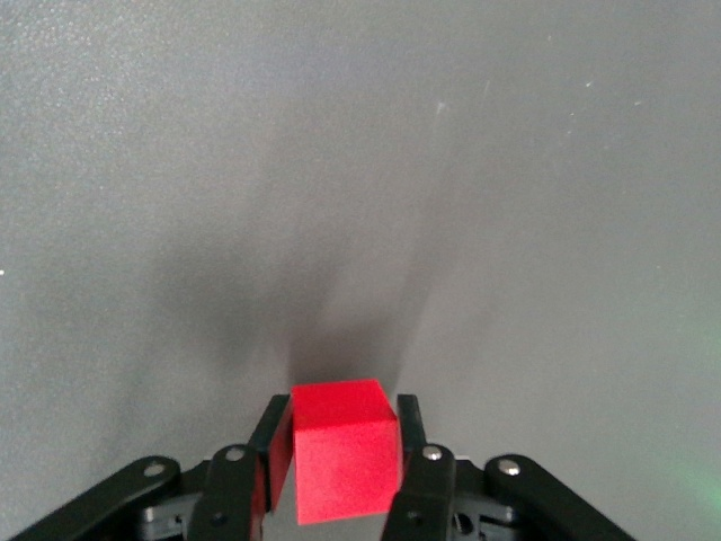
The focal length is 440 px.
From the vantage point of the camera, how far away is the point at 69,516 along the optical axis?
9.3cm

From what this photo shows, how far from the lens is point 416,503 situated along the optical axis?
8.9 cm

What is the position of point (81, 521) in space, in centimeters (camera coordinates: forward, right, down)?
(9.1, -5.9, 5.2)

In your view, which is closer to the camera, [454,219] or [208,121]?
[208,121]

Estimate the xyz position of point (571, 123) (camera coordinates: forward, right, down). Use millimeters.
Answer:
(215, 103, -74)

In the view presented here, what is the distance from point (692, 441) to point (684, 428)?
1.7 centimetres

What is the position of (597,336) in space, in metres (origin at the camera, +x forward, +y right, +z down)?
(0.250, 0.135, 0.037)

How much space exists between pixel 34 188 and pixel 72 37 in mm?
47

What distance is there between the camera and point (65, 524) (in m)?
0.09

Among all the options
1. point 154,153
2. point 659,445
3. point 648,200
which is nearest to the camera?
point 154,153

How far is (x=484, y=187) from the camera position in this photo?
200mm

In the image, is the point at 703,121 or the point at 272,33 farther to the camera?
the point at 703,121

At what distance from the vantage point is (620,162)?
0.23 metres

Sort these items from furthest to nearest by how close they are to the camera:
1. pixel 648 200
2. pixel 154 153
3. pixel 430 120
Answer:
pixel 648 200 → pixel 430 120 → pixel 154 153

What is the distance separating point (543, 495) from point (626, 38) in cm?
22.9

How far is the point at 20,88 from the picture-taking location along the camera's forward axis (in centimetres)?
12.7

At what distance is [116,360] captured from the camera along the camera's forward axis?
15.0cm

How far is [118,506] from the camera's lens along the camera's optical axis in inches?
3.75

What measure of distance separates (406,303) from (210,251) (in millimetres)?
86

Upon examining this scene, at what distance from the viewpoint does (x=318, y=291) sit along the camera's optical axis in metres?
0.18

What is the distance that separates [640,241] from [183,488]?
0.26 m

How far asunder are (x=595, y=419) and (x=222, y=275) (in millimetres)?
234
